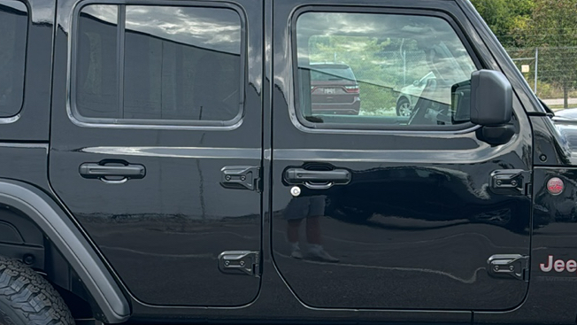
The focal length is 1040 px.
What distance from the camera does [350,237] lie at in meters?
4.07

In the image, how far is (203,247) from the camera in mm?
4101

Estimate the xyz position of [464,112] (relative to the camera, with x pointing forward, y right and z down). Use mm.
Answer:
(4126, 698, -196)

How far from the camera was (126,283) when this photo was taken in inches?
163

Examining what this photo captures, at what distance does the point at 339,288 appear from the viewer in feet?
13.5

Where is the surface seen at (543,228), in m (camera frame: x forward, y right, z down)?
(4.04, 1.00, 0.26)

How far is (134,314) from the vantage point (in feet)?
13.8

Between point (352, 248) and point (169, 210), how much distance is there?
2.40 ft

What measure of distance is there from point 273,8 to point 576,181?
1380 mm

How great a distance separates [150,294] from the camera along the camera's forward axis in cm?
416

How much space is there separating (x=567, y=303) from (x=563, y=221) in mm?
330

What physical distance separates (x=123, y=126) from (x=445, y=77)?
50.7 inches

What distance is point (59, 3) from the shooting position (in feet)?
13.7

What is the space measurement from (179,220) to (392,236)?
2.74 ft

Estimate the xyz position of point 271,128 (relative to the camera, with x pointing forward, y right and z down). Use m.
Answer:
(4.10, -0.07, -0.13)

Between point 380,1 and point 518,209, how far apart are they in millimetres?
988

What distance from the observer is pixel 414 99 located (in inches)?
163

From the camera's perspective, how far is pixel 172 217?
409 centimetres
